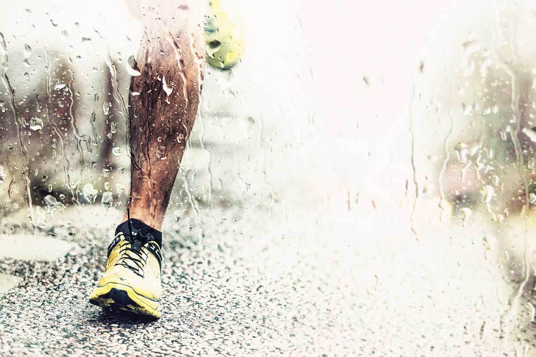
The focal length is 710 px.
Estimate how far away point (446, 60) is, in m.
1.465
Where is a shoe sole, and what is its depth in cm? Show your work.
Location: (124, 300)
Edges: (91, 292), (160, 308)
Size in pixels = sqrt((160 - 91)^2 + (308 - 292)^2) = 71 px
Actual size ≈ 10.6 cm
Depth = focal length * actual size / size in pixels = 710 * 10.6 / 71 = 106.0 cm
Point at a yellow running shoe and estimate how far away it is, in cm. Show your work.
Location: (131, 271)
Edges: (125, 309), (140, 220)
Size in pixels = sqrt((140 - 125)^2 + (309 - 220)^2) = 90 px
Actual size ≈ 14.5 cm
Depth = focal length * actual size / size in pixels = 710 * 14.5 / 90 = 114.4 cm
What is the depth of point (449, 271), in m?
1.322
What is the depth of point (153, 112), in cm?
129.7
